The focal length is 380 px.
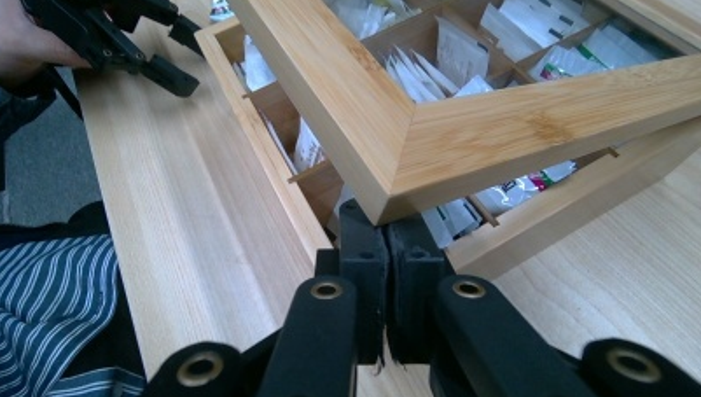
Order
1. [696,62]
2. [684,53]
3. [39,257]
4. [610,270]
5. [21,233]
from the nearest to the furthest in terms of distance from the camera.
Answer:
[696,62] < [684,53] < [610,270] < [39,257] < [21,233]

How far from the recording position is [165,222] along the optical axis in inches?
10.80

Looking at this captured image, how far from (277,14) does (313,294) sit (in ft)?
0.32

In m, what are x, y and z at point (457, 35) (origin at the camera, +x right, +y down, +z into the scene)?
(0.066, -0.101, 0.236)

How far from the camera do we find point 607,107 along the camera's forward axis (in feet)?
0.40

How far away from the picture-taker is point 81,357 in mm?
248

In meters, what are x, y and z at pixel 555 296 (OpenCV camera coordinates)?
(0.119, 0.057, 0.222)

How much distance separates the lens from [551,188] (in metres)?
0.17

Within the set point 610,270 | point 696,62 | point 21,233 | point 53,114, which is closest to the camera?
point 696,62

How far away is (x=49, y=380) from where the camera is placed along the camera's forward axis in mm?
231

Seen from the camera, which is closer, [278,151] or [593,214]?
[278,151]

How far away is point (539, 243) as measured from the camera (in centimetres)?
20.9

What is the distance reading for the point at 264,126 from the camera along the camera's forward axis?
0.21 m

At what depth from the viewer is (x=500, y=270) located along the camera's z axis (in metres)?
0.21

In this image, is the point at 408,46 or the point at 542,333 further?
the point at 408,46

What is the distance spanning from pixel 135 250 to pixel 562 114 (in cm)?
27.1

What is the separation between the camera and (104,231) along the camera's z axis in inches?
13.49

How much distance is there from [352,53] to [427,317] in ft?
0.25

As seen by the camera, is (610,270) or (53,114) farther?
(53,114)

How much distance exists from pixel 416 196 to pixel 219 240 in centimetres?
20.8

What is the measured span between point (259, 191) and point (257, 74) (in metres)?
0.08

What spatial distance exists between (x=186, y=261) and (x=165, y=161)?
93 mm

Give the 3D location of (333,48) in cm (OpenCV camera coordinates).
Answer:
(-0.5, -4.5, 11.2)
